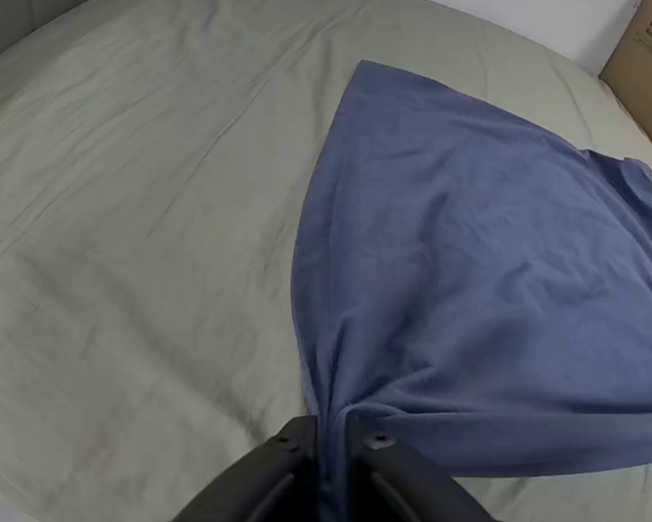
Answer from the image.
The point at (565, 310) has a depth from the camera of 24.2 cm.
The depth at the point at (48, 374) is 16.6 cm.
The distance separating the point at (109, 74) and the point at (565, 310) is roughly 55.0 cm.
Looking through the camera, the point at (590, 76) is about 83.9 cm away.
Between the point at (601, 133) and the point at (71, 229), the one that comes first in depth is the point at (71, 229).
Ranking the point at (109, 74) and the point at (219, 499) by depth, the farther comes out as the point at (109, 74).
A straight line from the point at (601, 133) to the point at (219, 499) would be 79.4 cm long.
